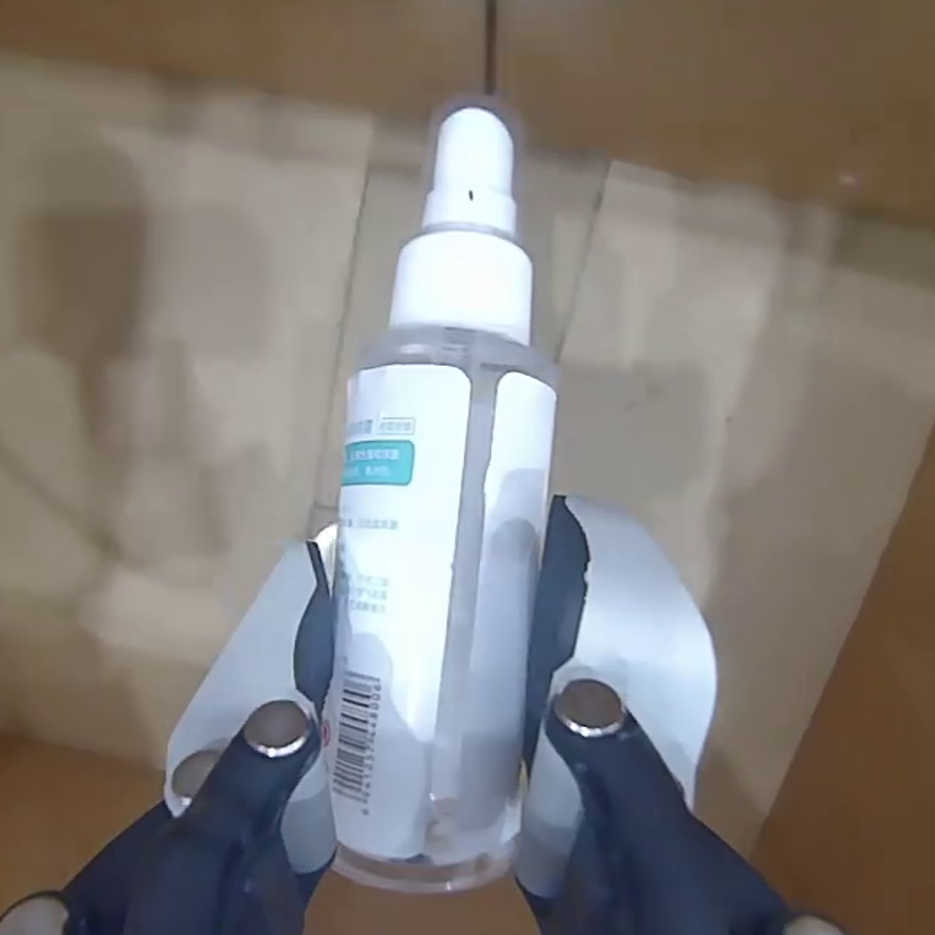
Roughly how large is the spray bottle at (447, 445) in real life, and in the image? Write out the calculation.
Physical span: about 13.8 cm
Opposite edges: (412, 890), (475, 107)
Span in the image = sqrt((475 - 412)^2 + (890 - 107)^2) = 786 px
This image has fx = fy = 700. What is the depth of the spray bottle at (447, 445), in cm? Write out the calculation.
Depth = focal length * physical span / span in the image = 700 * 13.8 / 786 = 12.3 cm
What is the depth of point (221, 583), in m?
0.23
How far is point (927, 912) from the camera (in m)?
0.17
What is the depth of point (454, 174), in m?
0.12
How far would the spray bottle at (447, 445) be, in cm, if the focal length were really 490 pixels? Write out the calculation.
Depth = focal length * physical span / span in the image = 490 * 13.8 / 786 = 8.6 cm
